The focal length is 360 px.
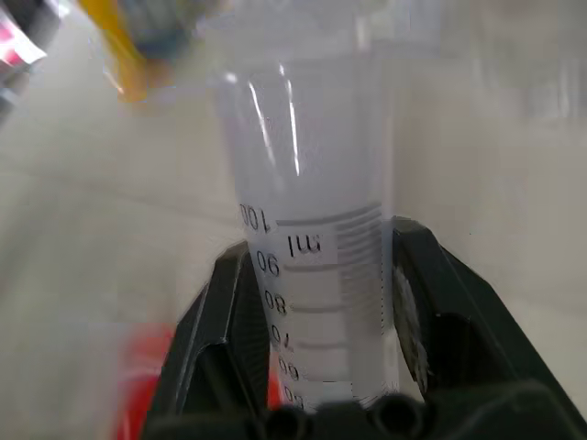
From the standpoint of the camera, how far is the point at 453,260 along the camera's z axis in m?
0.07

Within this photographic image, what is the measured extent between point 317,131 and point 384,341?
5.3cm

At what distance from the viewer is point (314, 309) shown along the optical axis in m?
0.08

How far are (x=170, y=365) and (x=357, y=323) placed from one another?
0.04 m

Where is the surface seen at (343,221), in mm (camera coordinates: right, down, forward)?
(10, 0, 70)

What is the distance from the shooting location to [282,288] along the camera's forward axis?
0.08 m

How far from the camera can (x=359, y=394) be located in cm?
8.9

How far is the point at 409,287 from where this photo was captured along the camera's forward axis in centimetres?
7.0

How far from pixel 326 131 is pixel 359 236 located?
2.2 centimetres

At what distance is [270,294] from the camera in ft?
0.27

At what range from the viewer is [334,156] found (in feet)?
0.22

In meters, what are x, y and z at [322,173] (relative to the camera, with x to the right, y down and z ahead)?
(0.006, -0.009, 0.067)

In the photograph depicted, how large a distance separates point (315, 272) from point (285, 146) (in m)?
0.03

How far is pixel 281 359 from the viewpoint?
90 mm

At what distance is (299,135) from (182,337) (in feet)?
0.14

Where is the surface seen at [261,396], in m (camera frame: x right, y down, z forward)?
(-0.006, 0.035, 0.071)

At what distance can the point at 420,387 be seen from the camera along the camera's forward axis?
70 millimetres
